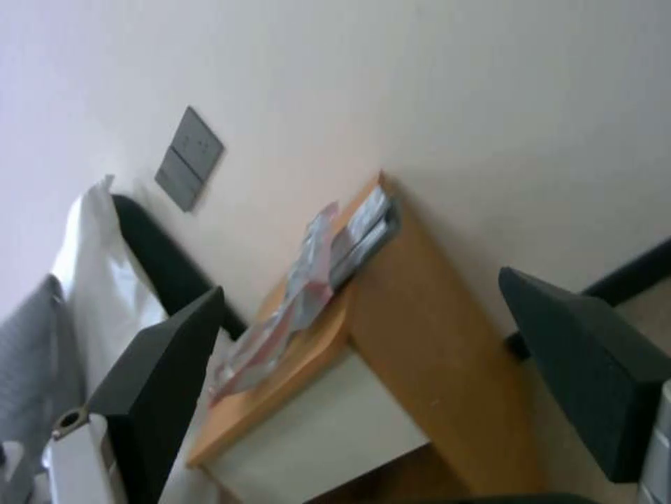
Prompt: How much farther into the scene does the spot at x=388, y=41 lie than the bag at pixel x=293, y=316? Use a full sentence.
Response: The front-to-back separation from the bag at pixel x=293, y=316 back to the spot at x=388, y=41 is 15.9 centimeters.

Prompt: Estimate the camera's range to the spot at x=248, y=296. Use a full sentence.
Response: The camera is separated from the spot at x=248, y=296 by 84.5 centimeters.

Prompt: please estimate depth for the spot at x=54, y=349
Use a full sentence.
Response: The image puts the spot at x=54, y=349 at a depth of 62.7 centimeters.

Prompt: Depth to the spot at x=45, y=358, please. Use a full sentence.
Response: The spot at x=45, y=358 appears at a camera distance of 61.4 centimeters.

Prompt: What's the distance to the spot at x=140, y=172 from the camera position? Use a full sentence.
Response: By my estimate, the spot at x=140, y=172 is 76.3 centimeters from the camera.

